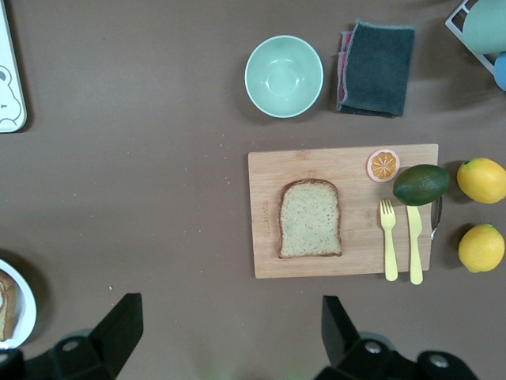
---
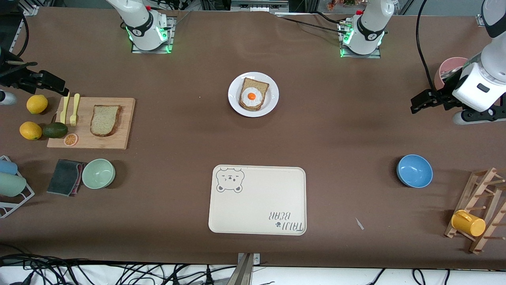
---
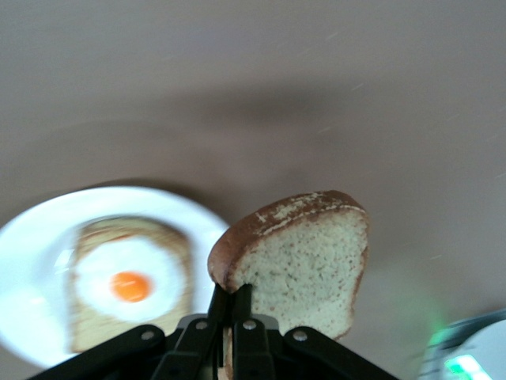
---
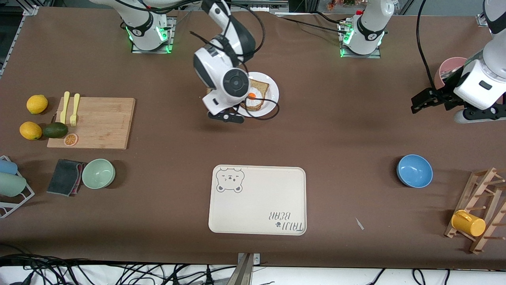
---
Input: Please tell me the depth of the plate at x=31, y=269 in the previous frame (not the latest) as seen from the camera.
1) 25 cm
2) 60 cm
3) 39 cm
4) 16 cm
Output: 1
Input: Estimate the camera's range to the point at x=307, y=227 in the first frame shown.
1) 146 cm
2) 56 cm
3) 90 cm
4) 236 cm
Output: 2
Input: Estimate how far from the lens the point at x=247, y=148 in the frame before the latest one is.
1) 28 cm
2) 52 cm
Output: 1
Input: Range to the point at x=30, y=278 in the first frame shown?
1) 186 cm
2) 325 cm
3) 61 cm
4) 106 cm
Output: 3
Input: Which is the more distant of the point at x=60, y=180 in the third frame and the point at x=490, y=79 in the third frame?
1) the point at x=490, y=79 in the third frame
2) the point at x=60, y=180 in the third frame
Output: 1
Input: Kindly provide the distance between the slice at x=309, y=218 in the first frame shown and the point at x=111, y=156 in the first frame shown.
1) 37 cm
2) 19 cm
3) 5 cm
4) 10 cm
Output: 1
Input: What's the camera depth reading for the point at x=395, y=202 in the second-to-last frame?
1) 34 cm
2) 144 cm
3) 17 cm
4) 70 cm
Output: 1
